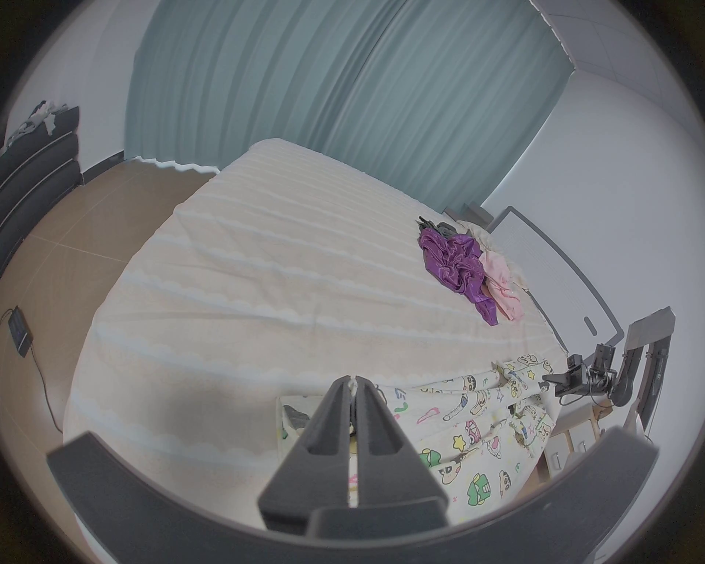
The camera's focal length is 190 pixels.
In three-dimensional space, how far apart are pixel column 472, row 197 and pixel column 315, row 392?

~223.2 cm

Give me the depth of pixel column 421, row 311.

~35.4 cm

Tell me the distance from the camera to pixel column 490, row 328.

~46.4 cm

what is distance of pixel column 315, row 392 to the camera

~17.3 cm

How far is it from pixel column 469, row 356 over to pixel column 353, row 144?

~142.5 cm

What's the distance from my viewpoint to pixel column 469, row 356?

~32.6 cm

